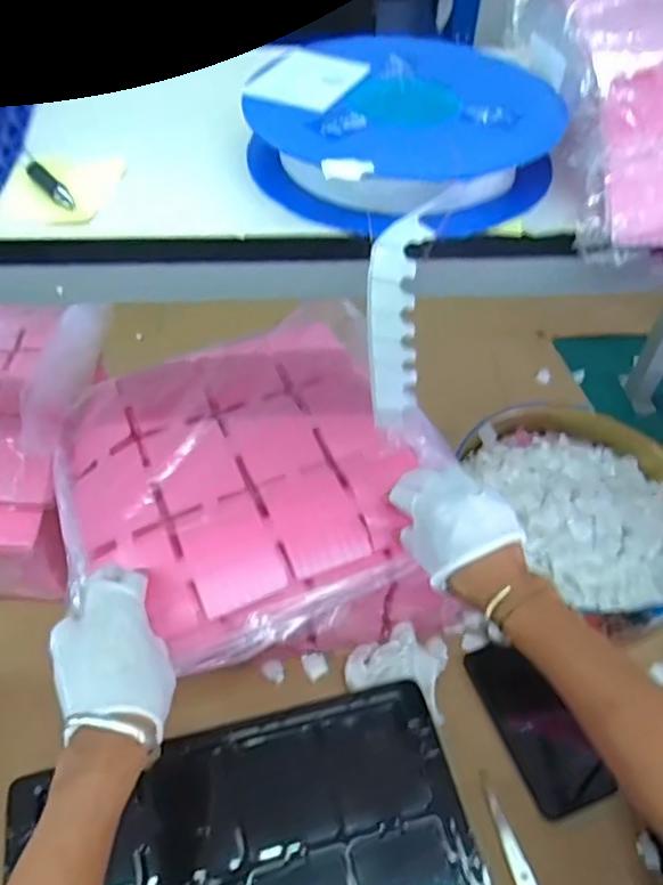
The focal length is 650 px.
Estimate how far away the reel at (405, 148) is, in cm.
44.0
